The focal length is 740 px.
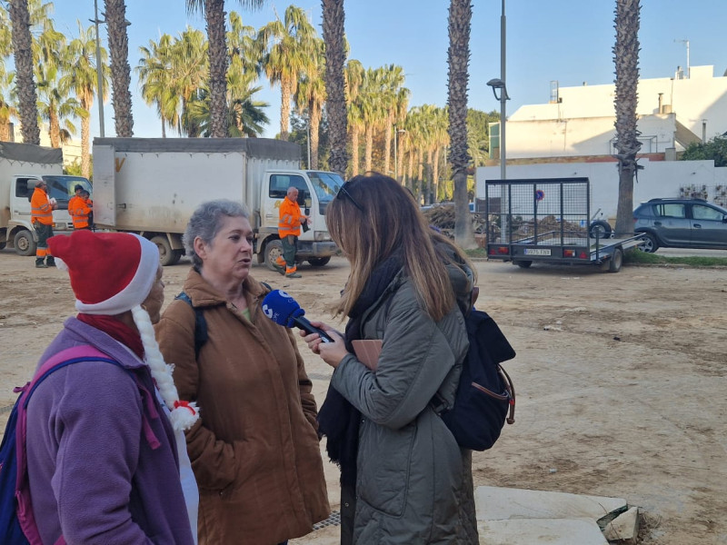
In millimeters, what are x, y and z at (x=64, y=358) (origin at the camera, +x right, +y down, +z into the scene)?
(-727, 209, 1807)

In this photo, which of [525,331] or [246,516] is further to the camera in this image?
[525,331]

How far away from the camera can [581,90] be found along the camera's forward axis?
62.5 meters

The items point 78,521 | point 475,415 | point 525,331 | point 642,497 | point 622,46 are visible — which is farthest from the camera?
point 622,46

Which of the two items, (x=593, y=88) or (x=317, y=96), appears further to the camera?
(x=593, y=88)

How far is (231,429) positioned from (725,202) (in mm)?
34762

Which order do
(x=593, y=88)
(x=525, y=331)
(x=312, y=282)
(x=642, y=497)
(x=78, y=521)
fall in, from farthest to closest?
1. (x=593, y=88)
2. (x=312, y=282)
3. (x=525, y=331)
4. (x=642, y=497)
5. (x=78, y=521)

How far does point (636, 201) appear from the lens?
35.6 m

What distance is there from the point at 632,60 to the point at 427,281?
63.5 ft

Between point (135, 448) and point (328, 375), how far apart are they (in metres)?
6.22

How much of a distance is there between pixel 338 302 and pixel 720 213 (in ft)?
67.7

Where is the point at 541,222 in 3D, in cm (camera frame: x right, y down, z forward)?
(388, -110, 1620)

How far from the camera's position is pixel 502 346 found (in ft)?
8.41

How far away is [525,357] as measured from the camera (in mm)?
8656

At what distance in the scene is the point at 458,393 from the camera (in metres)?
2.46

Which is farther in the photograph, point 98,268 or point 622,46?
point 622,46

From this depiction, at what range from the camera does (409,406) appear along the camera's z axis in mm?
2367

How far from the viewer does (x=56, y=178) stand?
69.3ft

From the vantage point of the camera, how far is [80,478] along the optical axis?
5.65 ft

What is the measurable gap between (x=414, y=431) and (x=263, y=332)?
2.63 ft

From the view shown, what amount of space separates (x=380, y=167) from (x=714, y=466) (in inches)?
2779

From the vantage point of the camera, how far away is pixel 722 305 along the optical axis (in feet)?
39.7

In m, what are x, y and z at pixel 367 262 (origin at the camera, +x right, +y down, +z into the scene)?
(0.01, -0.03, 2.52)
